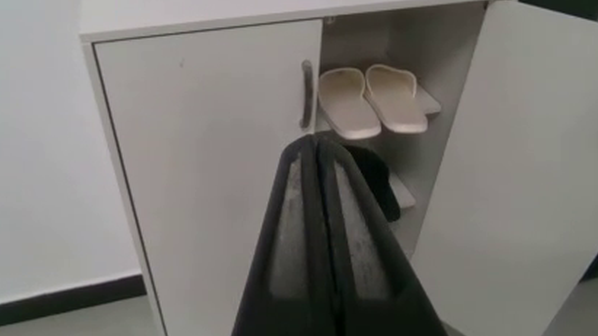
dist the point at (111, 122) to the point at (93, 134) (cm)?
34.5
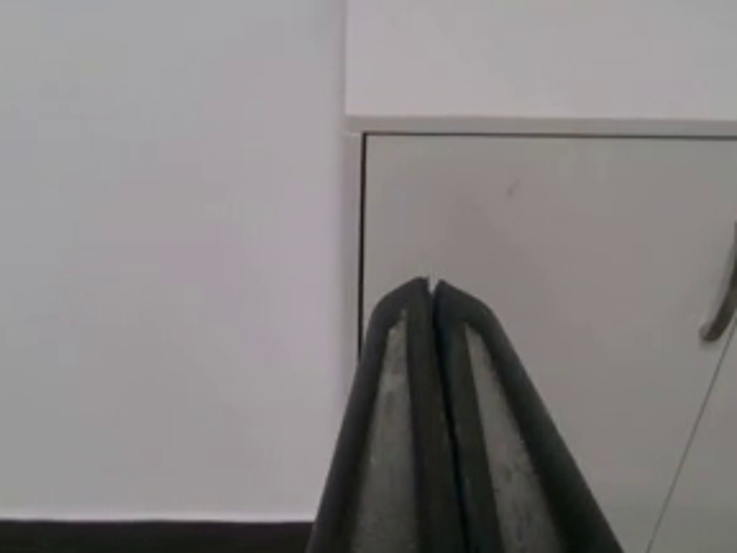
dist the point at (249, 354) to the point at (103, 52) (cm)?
34.3
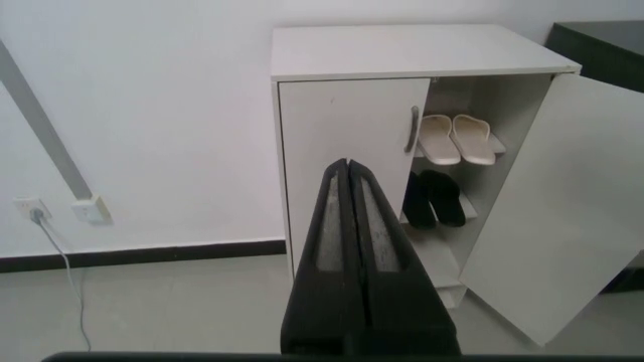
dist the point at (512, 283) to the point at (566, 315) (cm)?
11.6
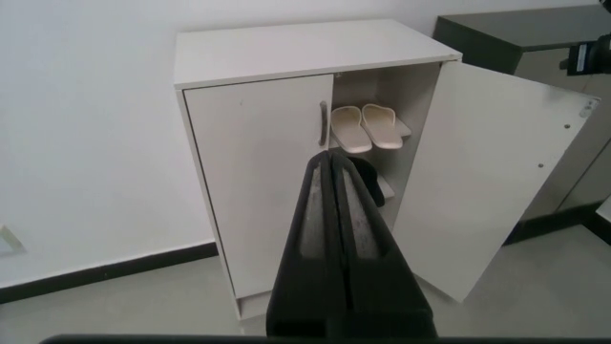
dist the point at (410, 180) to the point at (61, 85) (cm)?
79.9
